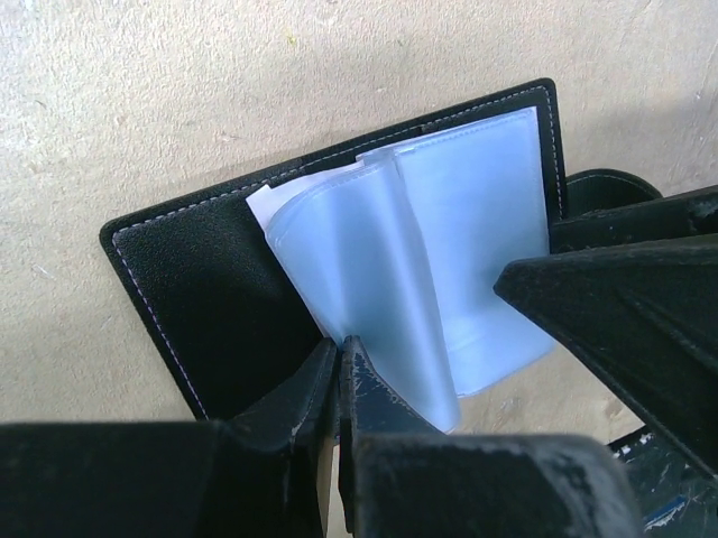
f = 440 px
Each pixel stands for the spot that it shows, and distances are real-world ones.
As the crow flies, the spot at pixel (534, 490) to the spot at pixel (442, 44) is 14.5 cm.
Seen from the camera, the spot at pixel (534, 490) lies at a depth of 3.1 cm.
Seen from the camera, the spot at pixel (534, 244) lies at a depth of 16.5 cm.
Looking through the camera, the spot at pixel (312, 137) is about 13.4 cm away.
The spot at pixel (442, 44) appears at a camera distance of 14.4 cm.
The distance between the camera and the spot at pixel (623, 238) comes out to 15.6 cm.
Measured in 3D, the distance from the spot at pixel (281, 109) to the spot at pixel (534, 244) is 10.3 cm.
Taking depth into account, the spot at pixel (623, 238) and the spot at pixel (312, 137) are 11.5 cm apart.
